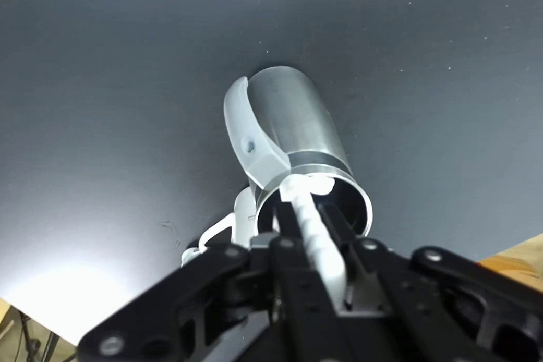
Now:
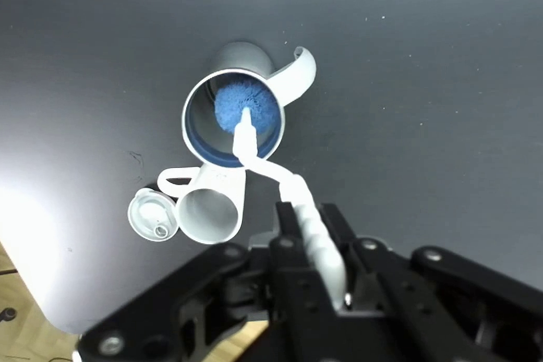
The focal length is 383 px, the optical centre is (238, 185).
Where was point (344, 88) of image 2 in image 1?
[349, 70]
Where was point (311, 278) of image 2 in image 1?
on the gripper
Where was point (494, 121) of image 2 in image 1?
[534, 30]
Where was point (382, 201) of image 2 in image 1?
[437, 162]
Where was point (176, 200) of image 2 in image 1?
hidden
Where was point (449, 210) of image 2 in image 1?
[515, 141]
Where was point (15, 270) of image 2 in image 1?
hidden
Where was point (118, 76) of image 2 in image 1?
[113, 160]
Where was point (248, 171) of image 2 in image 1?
hidden
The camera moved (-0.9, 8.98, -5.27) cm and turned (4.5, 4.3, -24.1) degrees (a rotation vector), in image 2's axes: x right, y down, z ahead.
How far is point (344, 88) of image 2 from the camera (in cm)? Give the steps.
Same point in image 1: (349, 70)
Lens distortion: small
With the camera's turn undone = (349, 70) rotated by (-4.5, -4.3, 24.1) degrees = (347, 150)
Parallax in y = 150 - 88 = 62 px
Pixels from centre = 150 - 185 = -35 px
Depth = (focal length * move down - pixels from centre * move ahead) / parallax = (383 * 8.98 - (-35) * (-5.27)) / 62 = (3439.34 - 184.45) / 62 = 3254.89 / 62 = 52.5 cm
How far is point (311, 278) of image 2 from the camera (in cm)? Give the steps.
Same point in image 1: it moves with the camera, so can't triangulate
Depth by eye ~ 10.1 cm
